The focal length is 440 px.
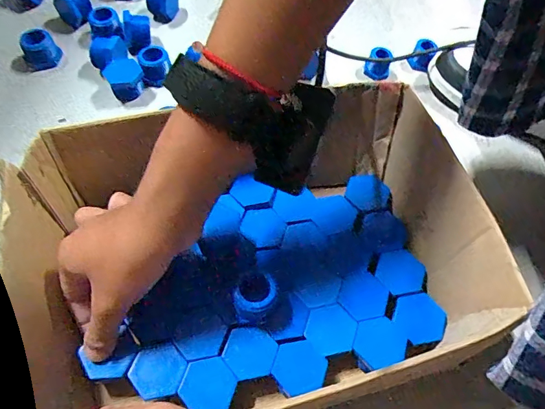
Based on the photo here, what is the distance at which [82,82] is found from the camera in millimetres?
470

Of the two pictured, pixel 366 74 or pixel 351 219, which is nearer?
pixel 351 219

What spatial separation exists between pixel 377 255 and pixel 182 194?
0.574ft

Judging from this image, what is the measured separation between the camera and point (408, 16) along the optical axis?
0.602m

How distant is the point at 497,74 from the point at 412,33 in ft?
1.100

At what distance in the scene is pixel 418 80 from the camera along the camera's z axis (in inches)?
20.09

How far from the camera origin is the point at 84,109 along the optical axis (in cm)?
45.3

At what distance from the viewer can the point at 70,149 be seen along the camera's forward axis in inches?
12.75

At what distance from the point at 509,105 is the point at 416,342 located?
0.202 metres

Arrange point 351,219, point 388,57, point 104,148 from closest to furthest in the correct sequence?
point 104,148 < point 351,219 < point 388,57

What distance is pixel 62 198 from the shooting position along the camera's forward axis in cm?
33.8

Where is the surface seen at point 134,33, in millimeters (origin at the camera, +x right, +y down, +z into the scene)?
(-150, -186, 479)

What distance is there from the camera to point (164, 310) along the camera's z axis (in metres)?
0.316

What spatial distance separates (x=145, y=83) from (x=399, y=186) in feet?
0.931

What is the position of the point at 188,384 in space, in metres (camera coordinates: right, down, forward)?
(-0.056, 0.119, 0.292)

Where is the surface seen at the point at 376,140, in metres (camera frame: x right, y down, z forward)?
(0.088, -0.055, 0.376)

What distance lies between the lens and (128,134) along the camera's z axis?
0.328 metres

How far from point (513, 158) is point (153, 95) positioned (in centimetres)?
37.7

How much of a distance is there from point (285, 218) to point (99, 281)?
0.158 m

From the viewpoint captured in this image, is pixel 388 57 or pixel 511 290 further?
pixel 388 57

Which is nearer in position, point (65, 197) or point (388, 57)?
point (65, 197)

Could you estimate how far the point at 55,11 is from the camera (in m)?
0.509

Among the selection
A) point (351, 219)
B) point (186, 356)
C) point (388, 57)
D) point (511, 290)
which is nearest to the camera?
point (511, 290)
